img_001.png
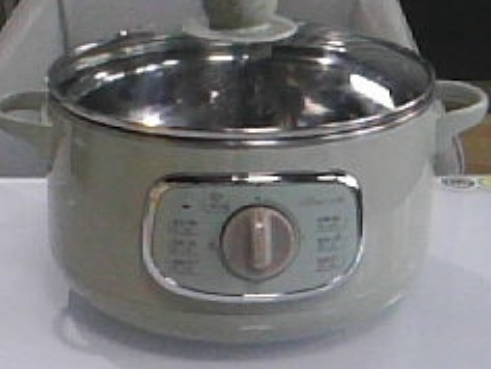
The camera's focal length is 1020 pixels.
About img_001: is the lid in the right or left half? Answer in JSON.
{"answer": "left"}

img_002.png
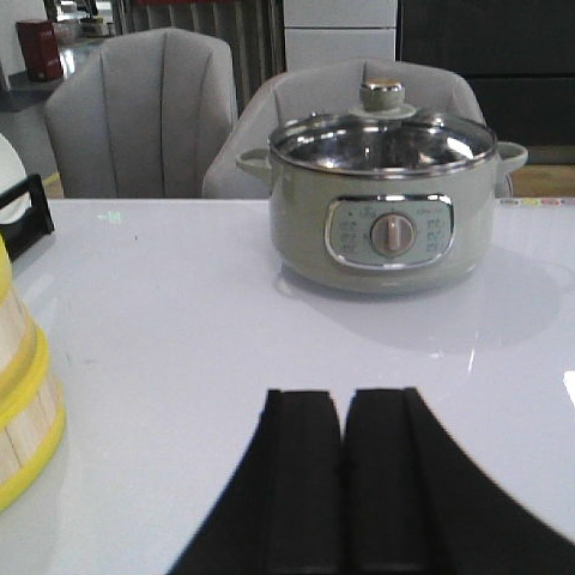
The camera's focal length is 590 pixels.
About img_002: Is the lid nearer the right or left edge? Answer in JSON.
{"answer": "right"}

